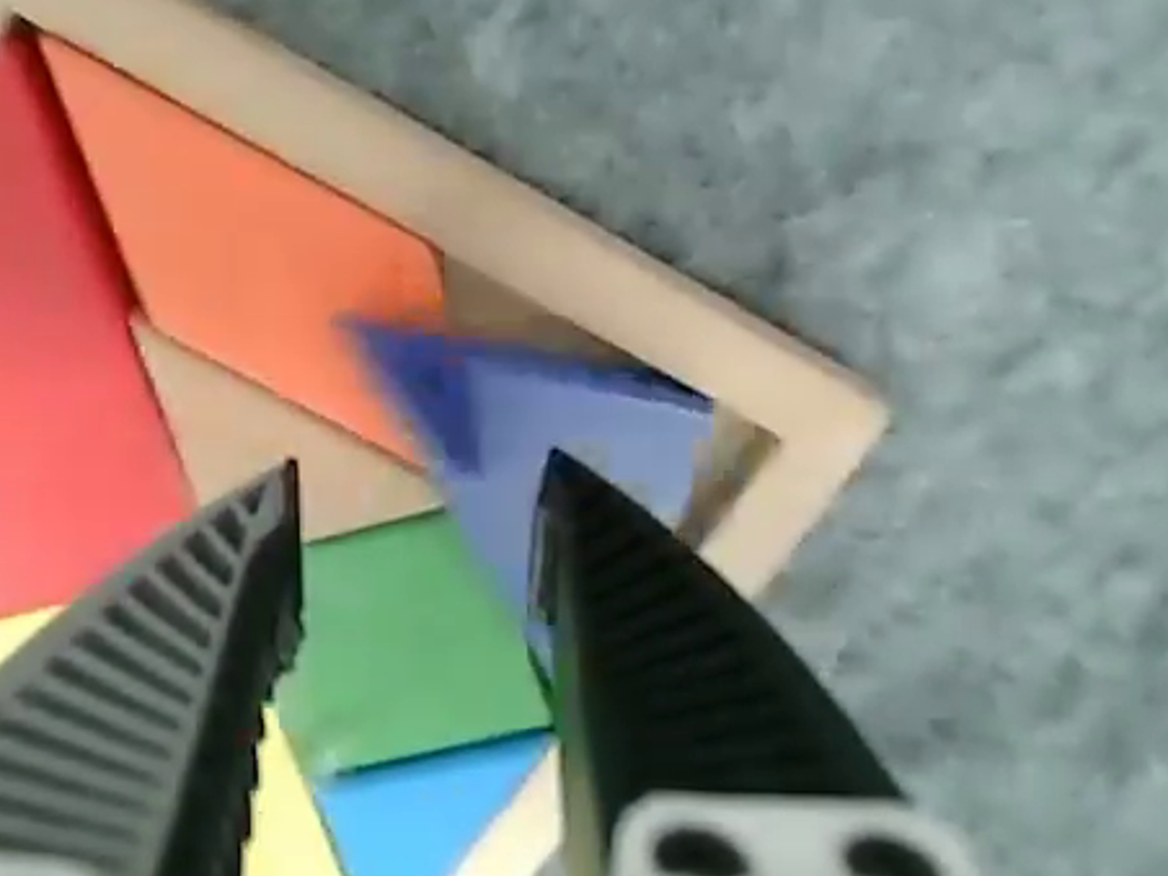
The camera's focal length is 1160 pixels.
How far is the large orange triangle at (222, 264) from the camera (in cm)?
14.2
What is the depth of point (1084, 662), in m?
0.17
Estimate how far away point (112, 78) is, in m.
0.13
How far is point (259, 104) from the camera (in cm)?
12.9
